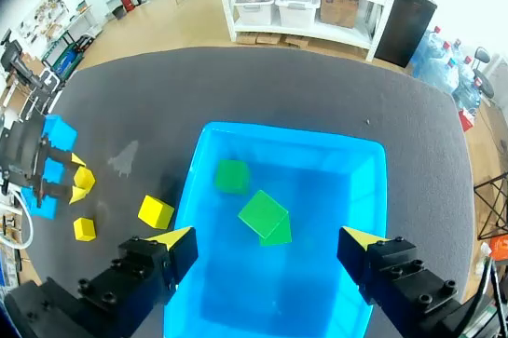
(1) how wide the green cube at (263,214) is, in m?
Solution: 0.028
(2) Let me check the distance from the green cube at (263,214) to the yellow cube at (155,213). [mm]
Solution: 134
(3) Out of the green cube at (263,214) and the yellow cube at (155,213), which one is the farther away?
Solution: yellow cube
